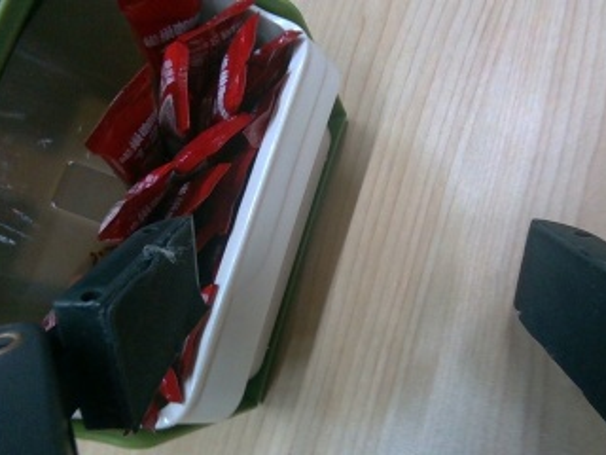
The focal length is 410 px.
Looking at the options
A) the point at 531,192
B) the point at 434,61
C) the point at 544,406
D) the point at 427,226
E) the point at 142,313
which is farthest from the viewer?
the point at 434,61

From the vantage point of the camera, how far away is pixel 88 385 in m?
0.07

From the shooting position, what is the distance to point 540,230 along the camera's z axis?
88 mm

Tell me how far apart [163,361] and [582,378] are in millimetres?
80

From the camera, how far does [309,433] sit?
0.16m

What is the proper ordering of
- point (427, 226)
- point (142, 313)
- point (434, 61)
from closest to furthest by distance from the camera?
point (142, 313) < point (427, 226) < point (434, 61)

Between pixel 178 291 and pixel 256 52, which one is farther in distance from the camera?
pixel 256 52

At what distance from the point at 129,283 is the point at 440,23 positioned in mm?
173

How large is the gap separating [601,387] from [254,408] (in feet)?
0.44

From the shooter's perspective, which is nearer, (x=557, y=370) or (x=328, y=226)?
(x=557, y=370)

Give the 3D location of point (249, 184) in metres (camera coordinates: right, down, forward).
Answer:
(-0.016, -0.013, 0.123)

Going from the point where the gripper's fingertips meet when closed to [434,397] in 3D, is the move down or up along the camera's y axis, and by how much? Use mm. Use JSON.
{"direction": "down", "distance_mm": 47}

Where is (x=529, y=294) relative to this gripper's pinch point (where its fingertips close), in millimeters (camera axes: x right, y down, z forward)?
(38, 8, -20)

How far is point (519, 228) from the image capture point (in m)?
0.13

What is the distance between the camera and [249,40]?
5.06 inches

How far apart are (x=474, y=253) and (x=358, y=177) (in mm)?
66

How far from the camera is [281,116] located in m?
0.12

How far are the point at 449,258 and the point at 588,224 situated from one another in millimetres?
43

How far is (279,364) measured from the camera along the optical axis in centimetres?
18.1

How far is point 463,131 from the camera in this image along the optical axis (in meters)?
0.15

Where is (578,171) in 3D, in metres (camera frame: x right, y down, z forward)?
(0.084, -0.017, 0.121)

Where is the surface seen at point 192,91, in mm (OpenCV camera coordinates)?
(-35, -43, 131)

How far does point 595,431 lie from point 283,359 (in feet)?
0.38

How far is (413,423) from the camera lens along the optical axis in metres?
0.13

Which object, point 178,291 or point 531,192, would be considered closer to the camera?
point 178,291

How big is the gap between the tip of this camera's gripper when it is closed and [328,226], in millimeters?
74

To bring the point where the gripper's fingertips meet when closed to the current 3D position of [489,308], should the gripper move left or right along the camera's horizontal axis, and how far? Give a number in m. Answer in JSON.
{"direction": "right", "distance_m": 0.044}
